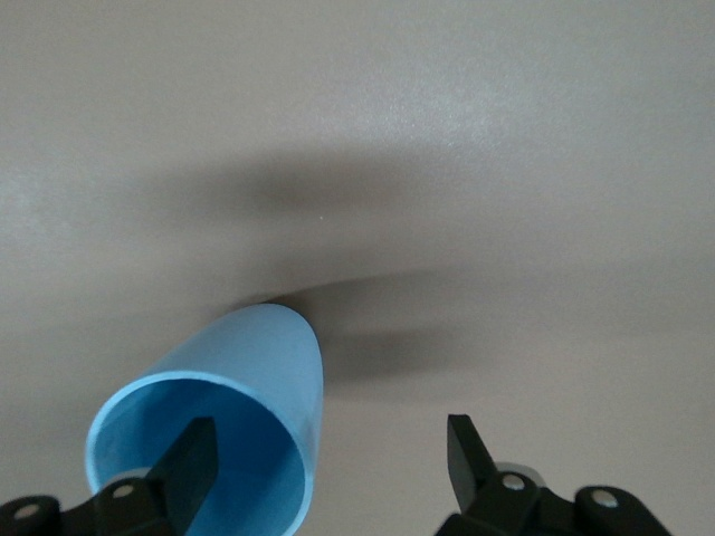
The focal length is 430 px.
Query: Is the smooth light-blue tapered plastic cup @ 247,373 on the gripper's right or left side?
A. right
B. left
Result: B. left
